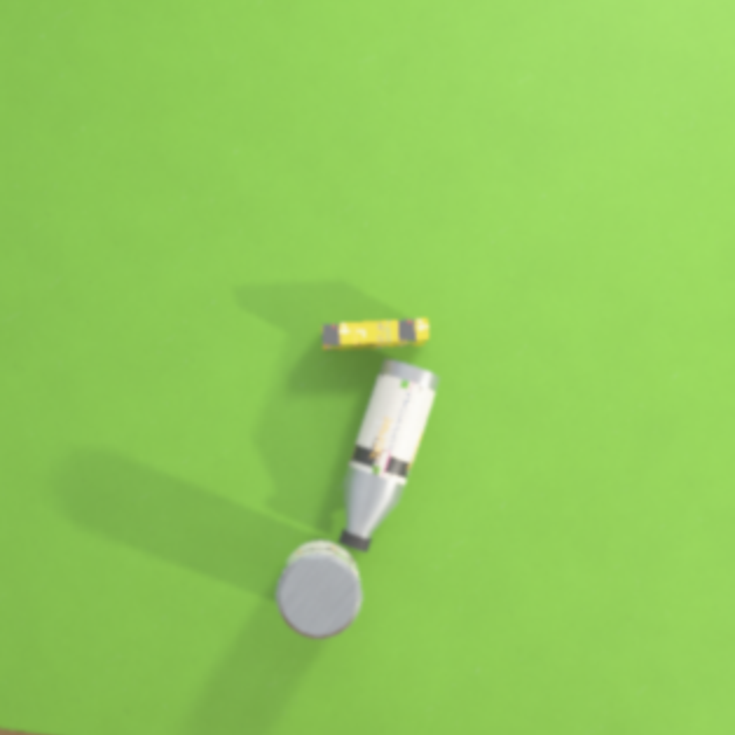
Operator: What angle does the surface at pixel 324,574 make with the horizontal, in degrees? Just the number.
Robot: 0
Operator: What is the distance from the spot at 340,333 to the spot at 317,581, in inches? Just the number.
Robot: 9
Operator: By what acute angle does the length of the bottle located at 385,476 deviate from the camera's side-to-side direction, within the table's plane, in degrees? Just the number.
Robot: 72
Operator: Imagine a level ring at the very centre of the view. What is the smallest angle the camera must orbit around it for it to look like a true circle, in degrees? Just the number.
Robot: 5
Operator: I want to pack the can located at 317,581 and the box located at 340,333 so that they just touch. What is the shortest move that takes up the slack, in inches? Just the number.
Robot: 7
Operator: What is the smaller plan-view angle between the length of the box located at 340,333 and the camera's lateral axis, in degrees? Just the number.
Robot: 4
